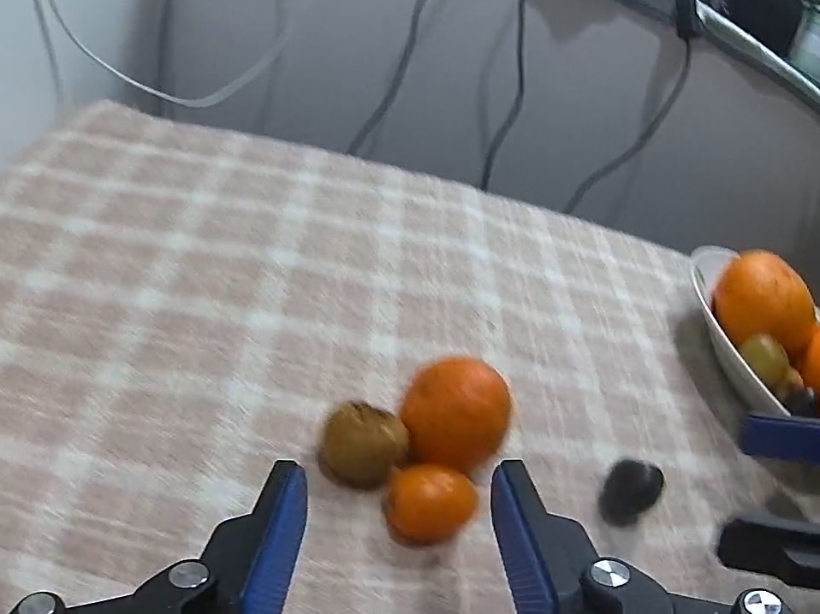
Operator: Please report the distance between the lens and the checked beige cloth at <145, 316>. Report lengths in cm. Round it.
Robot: 19 centimeters
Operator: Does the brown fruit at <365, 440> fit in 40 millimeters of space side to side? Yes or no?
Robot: yes
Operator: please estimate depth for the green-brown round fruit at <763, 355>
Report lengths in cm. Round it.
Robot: 24 centimeters
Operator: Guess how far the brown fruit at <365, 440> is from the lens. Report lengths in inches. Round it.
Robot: 6 inches
